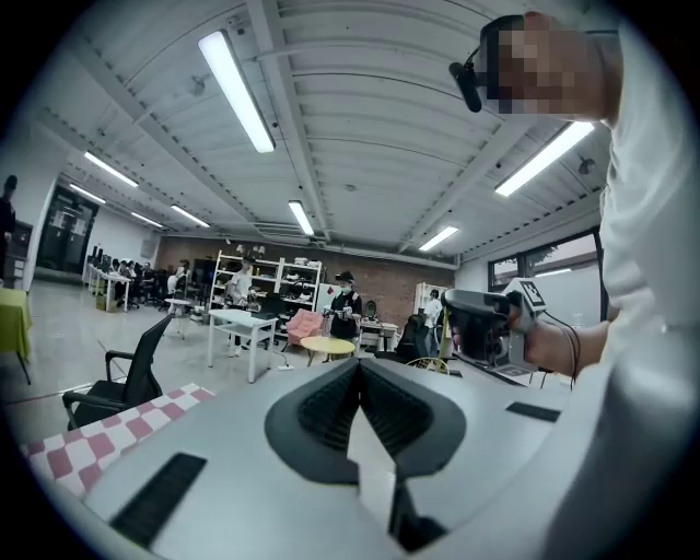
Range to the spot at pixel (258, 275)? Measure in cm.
Around 399.6cm

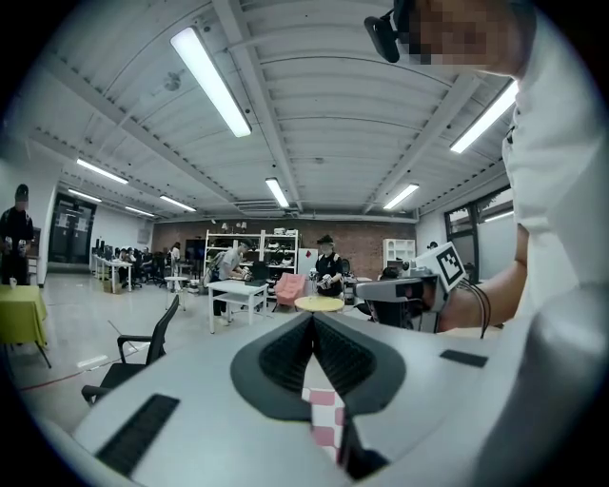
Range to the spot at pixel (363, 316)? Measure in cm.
Around 285.0cm

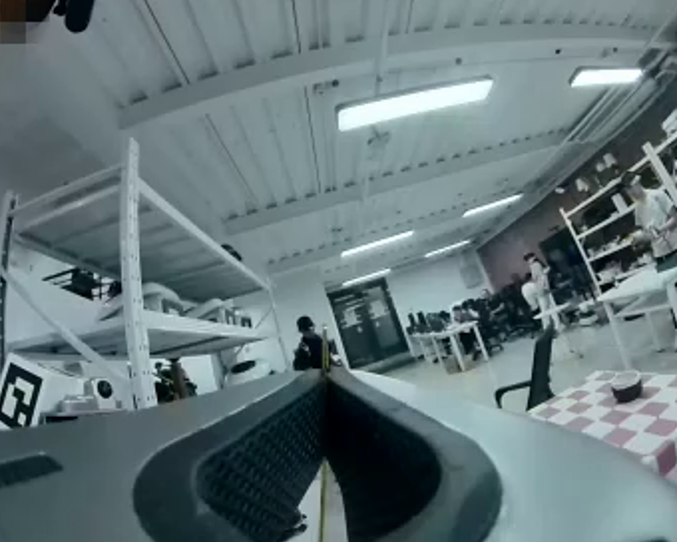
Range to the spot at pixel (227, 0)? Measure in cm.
Around 111.3cm

